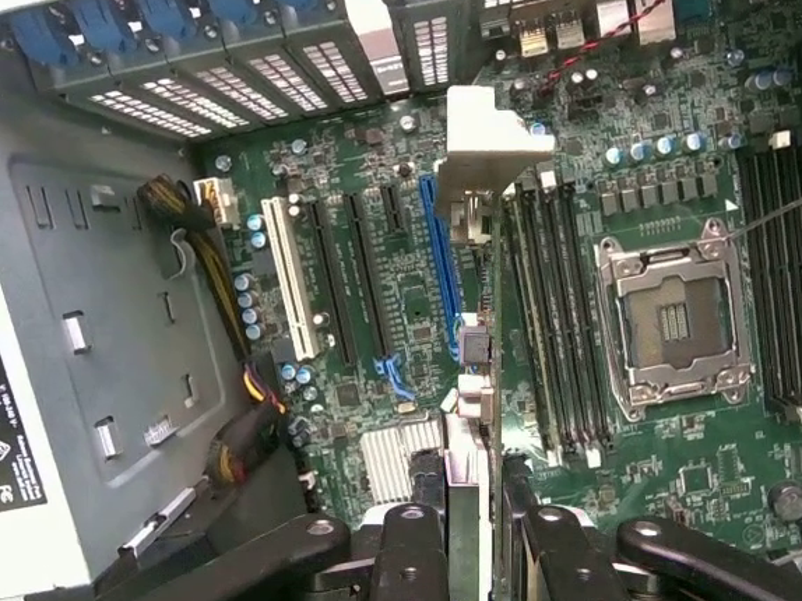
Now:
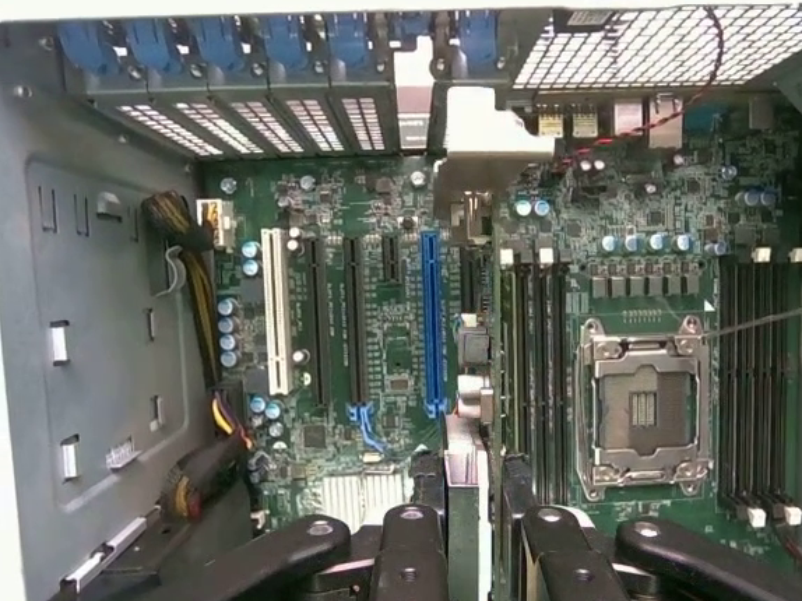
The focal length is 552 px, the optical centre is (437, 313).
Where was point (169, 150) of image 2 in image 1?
[157, 136]
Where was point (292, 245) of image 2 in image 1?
[294, 211]
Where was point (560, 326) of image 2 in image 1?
[575, 250]
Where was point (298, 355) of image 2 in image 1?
[318, 318]
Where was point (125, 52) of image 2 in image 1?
[81, 40]
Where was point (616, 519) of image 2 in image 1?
[661, 436]
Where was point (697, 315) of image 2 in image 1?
[719, 216]
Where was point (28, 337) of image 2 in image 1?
[43, 330]
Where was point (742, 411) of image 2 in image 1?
[780, 309]
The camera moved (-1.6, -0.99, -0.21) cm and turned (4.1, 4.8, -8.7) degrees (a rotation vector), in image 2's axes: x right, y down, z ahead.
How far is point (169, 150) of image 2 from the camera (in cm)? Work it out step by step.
In image 1: (157, 136)
Lens distortion: small
Without the rotation = (157, 136) rotated by (-4.1, -4.8, 8.7) degrees = (132, 127)
Shift in x = 132 - 169 = -37 px
Pixels from centre = 132 - 437 = -305 px
Depth = (focal length * move right - pixels from centre * move ahead) / shift = (552 * (-1.6) - (-305) * (-0.21)) / (-37) = (-883.2 - 64.05) / (-37) = -947.25 / (-37) = 25.6 cm
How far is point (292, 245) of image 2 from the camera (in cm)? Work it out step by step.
In image 1: (294, 211)
Lens distortion: small
Without the rotation = (294, 211) rotated by (-4.1, -4.8, 8.7) degrees = (260, 225)
Shift in x = 260 - 292 = -32 px
Pixels from centre = 260 - 437 = -177 px
Depth = (focal length * move right - pixels from centre * move ahead) / shift = (552 * (-1.6) - (-177) * (-0.21)) / (-32) = (-883.2 - 37.17) / (-32) = -920.37 / (-32) = 28.8 cm
